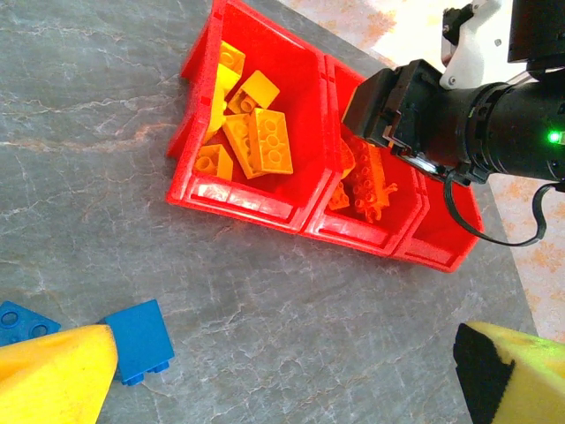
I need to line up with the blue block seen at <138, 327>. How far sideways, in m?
Left 0.087 metres.
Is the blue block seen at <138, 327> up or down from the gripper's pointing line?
Down.
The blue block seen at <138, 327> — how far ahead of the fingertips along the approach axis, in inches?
~3.4 inches.
